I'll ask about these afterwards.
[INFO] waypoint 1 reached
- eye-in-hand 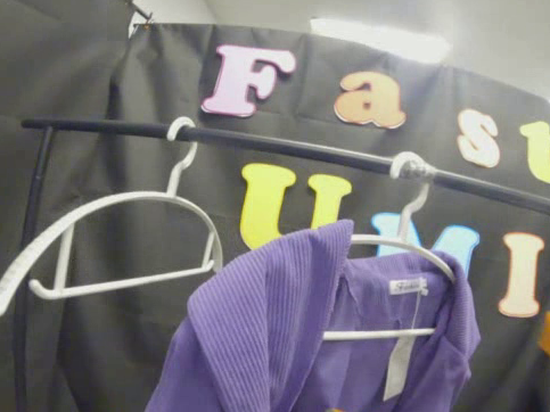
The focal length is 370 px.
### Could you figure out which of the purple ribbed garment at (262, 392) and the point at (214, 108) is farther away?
The point at (214, 108)

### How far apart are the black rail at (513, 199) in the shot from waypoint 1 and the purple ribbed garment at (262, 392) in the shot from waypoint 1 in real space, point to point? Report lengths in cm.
33.9 centimetres

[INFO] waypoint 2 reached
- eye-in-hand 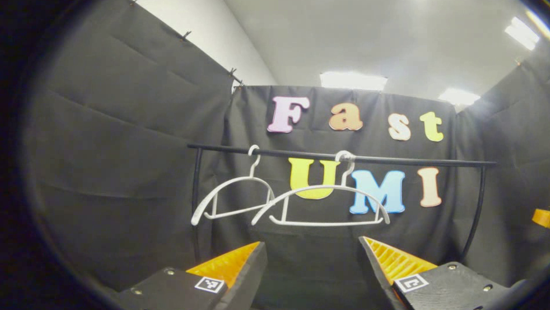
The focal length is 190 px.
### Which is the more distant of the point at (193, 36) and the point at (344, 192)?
The point at (193, 36)

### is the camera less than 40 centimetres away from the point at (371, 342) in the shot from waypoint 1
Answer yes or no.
Yes

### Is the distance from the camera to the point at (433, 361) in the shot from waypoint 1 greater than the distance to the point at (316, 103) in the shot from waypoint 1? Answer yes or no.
No

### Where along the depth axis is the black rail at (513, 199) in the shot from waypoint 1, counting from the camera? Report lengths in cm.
34.2 centimetres

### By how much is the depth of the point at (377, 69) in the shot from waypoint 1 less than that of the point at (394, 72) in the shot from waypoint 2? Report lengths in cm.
126.1 centimetres

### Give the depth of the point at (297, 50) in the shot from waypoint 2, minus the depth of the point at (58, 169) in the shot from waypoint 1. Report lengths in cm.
170.2 centimetres

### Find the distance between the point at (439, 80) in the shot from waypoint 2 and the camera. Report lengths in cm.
215.2 centimetres

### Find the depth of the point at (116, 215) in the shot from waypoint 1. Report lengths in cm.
110.9 centimetres

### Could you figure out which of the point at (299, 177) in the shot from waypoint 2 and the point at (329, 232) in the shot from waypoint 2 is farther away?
The point at (299, 177) in the shot from waypoint 2

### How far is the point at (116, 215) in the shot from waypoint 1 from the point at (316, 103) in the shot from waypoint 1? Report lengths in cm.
81.9 centimetres

